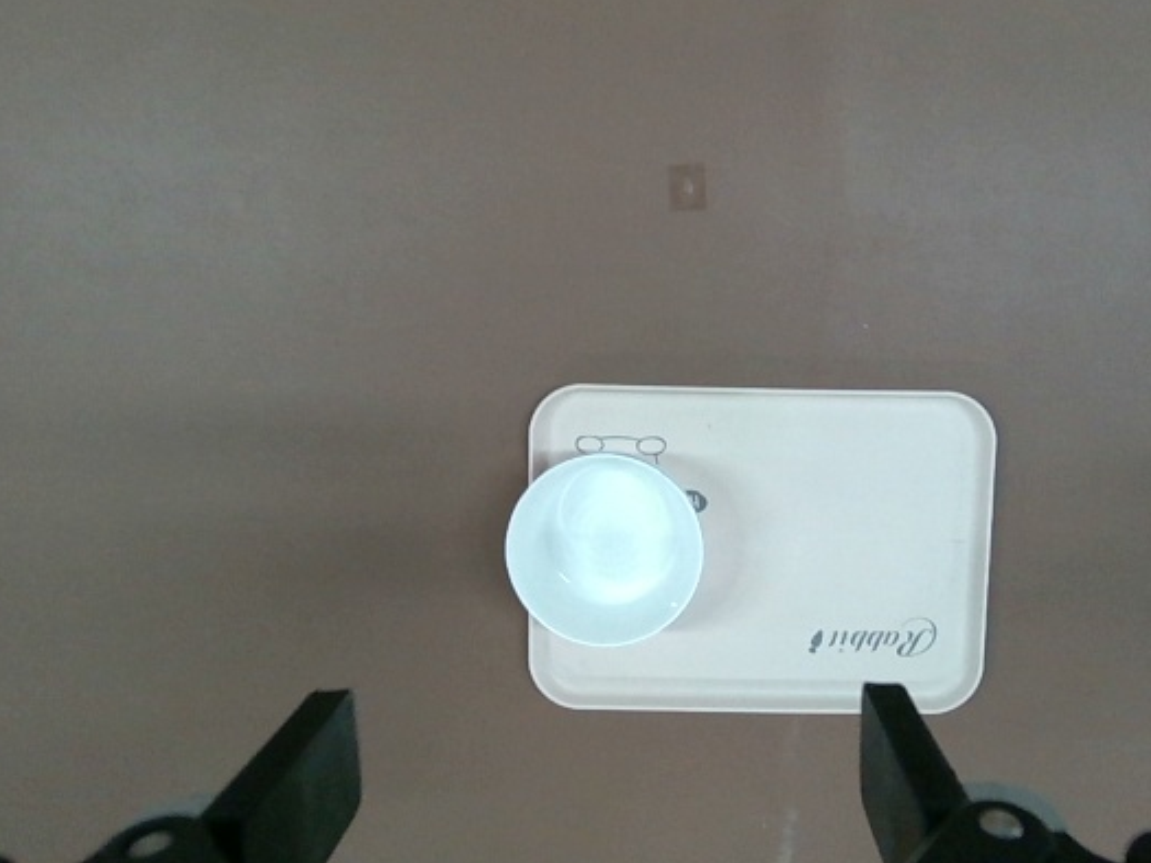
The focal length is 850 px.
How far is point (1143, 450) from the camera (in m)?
0.564
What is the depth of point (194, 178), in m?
0.547
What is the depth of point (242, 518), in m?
0.567
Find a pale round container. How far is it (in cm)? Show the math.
Pixel: (604, 542)
Edge pixels: (507, 549), (702, 549)
Size in pixels = 702 − 507 = 195 px
True size ≈ 11.8 cm
Depth = focal length × true size ÷ size in pixels = 850 × 11.8 ÷ 195 = 51.4 cm
